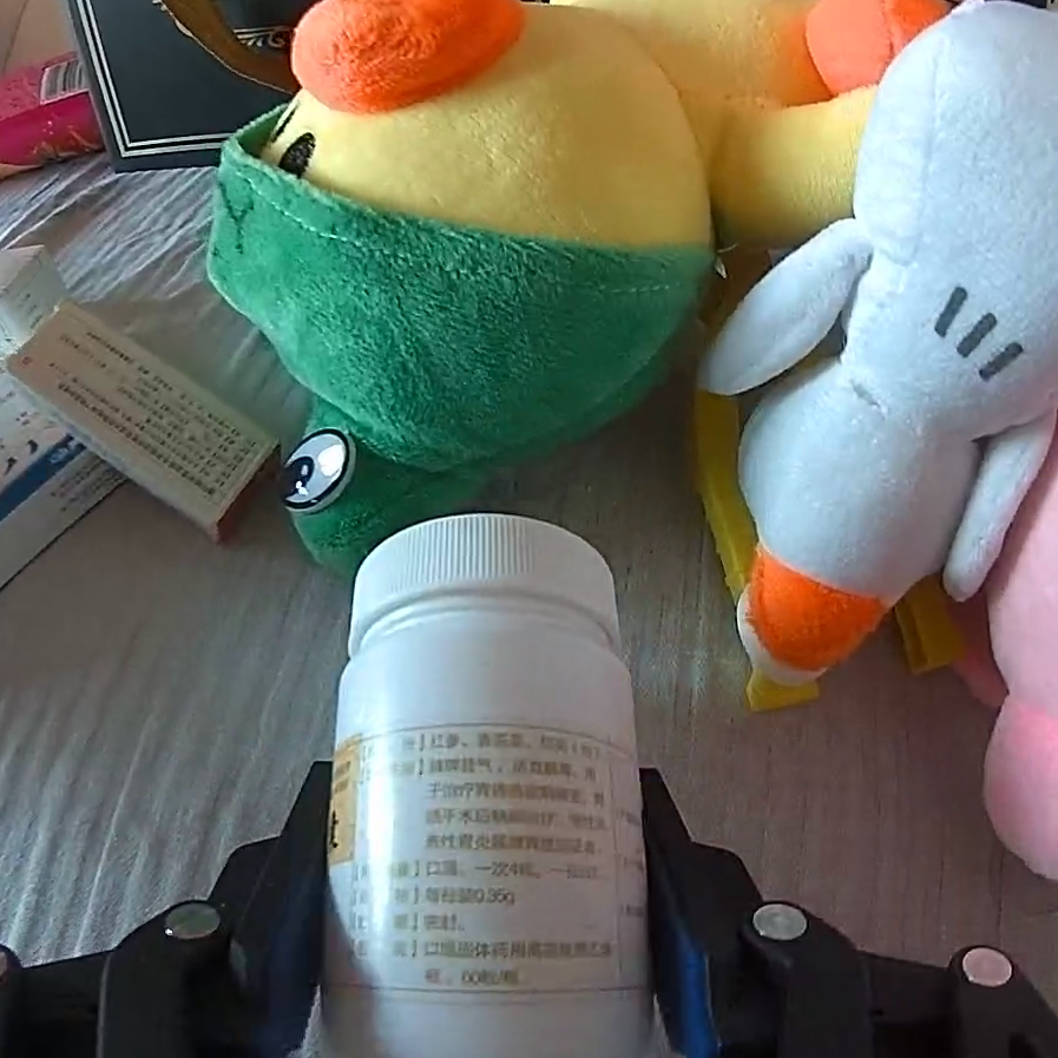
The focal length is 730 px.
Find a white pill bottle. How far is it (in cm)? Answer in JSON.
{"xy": [487, 803], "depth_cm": 8.4}
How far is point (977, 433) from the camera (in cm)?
9.0
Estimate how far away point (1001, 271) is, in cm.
7.0
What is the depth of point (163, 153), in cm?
27.1
